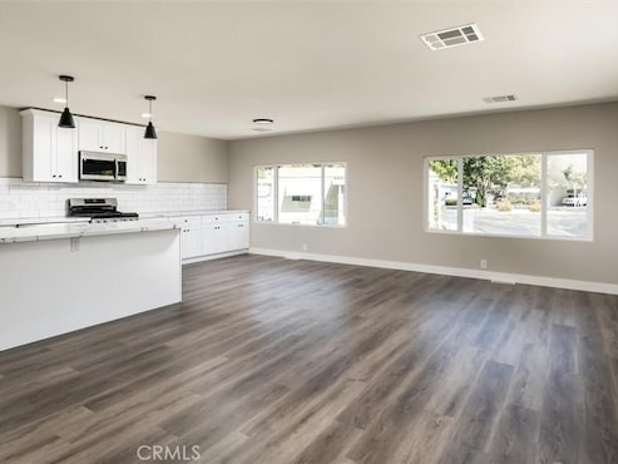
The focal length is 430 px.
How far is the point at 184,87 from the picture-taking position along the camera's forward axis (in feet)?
15.8

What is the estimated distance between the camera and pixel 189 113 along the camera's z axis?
6.30 meters

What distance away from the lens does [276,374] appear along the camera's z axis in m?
3.07

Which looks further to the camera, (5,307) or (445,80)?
(445,80)

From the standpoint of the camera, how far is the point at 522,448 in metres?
2.26

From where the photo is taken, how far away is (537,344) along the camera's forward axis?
385 cm

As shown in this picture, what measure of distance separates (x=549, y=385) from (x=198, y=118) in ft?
19.0

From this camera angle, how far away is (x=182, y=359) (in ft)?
10.8

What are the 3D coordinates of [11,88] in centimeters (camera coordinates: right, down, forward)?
(-344, -166, 471)

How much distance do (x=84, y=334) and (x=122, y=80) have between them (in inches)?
105

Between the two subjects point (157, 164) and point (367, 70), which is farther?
point (157, 164)

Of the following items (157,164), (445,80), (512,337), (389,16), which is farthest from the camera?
(157,164)

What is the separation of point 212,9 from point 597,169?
544 centimetres

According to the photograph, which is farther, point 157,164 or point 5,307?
point 157,164

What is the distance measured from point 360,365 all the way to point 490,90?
3717mm

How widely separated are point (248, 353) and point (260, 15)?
2.56 meters

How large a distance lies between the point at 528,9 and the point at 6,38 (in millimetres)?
3902

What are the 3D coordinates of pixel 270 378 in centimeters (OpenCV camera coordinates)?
(-28, 103, 300)

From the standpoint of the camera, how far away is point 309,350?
3.56m

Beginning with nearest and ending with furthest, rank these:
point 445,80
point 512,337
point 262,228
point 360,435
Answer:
point 360,435
point 512,337
point 445,80
point 262,228

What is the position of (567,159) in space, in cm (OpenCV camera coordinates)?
(356, -100, 616)

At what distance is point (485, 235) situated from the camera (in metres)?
6.72

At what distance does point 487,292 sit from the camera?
5748 mm
